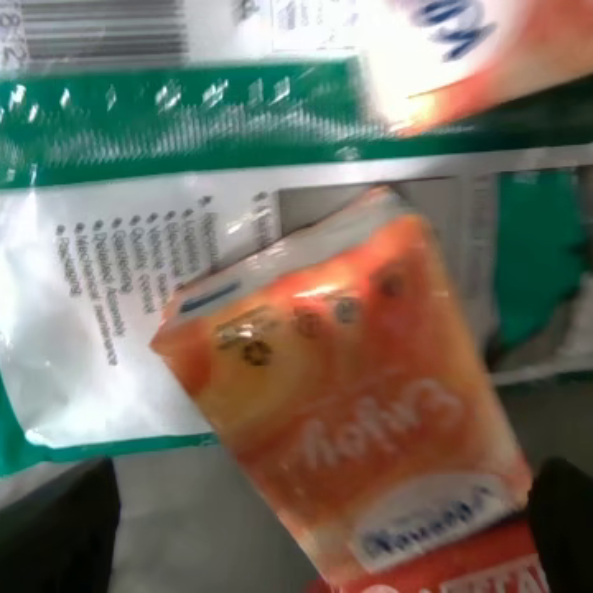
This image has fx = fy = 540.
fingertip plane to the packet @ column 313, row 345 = 1.0 centimetres
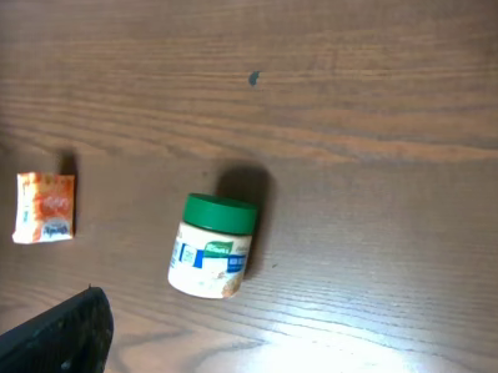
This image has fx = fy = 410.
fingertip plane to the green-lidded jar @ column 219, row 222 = 22.8 centimetres
